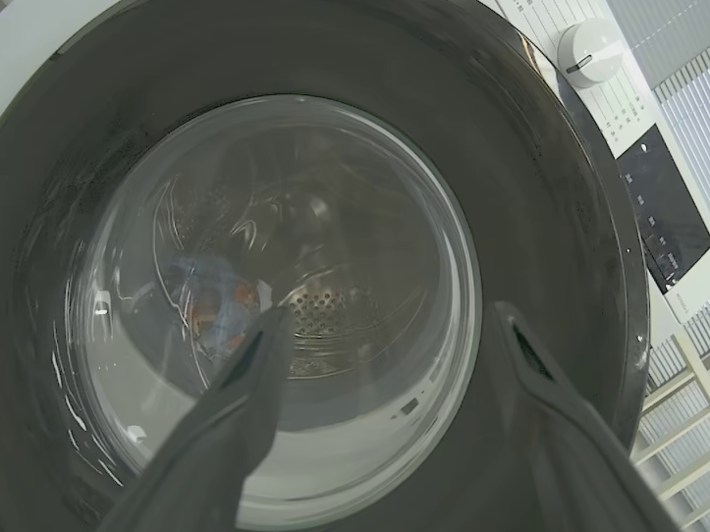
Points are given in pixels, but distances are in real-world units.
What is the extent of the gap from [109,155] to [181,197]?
69 millimetres

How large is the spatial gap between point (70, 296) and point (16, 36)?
20.1 centimetres

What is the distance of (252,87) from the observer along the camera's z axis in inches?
15.13

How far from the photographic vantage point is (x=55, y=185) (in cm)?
37.5

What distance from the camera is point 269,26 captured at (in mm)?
339

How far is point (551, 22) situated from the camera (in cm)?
36.8

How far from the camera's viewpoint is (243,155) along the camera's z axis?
0.428m

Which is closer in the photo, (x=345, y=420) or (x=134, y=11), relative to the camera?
(x=134, y=11)

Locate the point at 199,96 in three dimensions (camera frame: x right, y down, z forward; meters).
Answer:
(-0.123, -0.135, 0.386)

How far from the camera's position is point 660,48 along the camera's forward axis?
3.818 ft

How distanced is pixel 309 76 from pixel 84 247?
0.231 meters

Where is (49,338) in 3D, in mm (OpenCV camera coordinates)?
(-239, 56, 401)

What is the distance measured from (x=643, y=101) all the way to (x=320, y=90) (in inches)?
11.25

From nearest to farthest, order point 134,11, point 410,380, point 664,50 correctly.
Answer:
point 134,11 < point 410,380 < point 664,50

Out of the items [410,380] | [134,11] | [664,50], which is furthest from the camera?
[664,50]

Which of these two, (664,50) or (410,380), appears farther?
(664,50)

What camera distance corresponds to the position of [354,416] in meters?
0.485

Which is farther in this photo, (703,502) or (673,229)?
(703,502)

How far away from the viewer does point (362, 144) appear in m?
0.411

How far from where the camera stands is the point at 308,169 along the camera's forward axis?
43.6cm

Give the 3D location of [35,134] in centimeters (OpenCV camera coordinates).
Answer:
(-22.9, -9.5, 35.7)

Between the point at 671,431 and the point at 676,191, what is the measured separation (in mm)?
1334

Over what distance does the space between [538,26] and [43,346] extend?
0.471 metres
